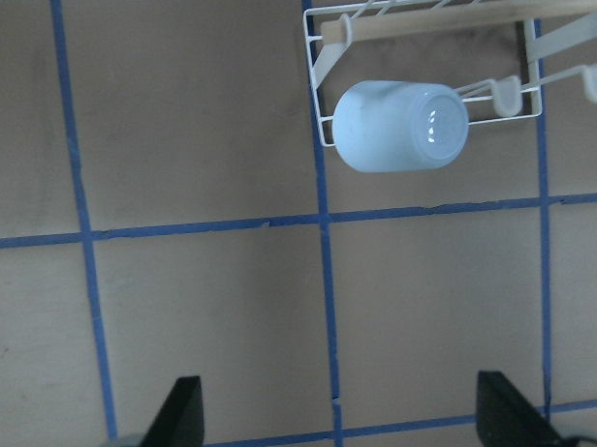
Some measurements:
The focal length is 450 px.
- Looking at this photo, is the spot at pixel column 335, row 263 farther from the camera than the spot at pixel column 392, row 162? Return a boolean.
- true
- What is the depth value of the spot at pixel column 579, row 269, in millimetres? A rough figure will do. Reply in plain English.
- It's roughly 493 mm from the lens.
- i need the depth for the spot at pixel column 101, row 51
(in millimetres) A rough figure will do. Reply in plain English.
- Looks like 434 mm.
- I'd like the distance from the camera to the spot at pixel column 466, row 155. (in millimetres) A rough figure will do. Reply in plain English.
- Estimated at 470 mm.
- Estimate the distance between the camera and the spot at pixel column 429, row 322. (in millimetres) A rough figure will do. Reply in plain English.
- It's roughly 488 mm from the lens.
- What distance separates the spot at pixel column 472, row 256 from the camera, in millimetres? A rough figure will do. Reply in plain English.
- Close to 483 mm.
